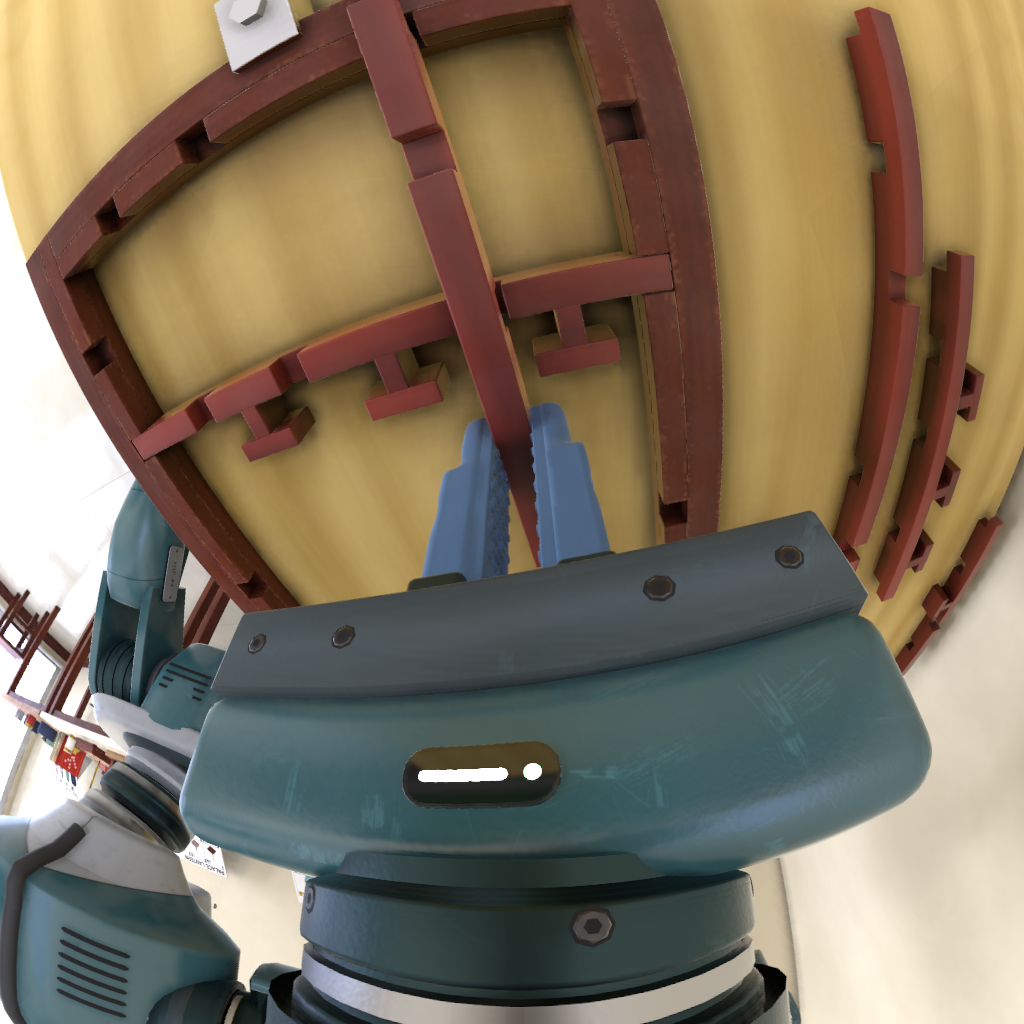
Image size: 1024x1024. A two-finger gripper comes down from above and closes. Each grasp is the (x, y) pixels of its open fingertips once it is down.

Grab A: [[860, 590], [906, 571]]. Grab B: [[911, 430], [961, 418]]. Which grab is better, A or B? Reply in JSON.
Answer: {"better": "B", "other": "off_balance"}

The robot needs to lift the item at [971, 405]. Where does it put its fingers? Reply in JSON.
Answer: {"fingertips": [[901, 459], [959, 440]]}

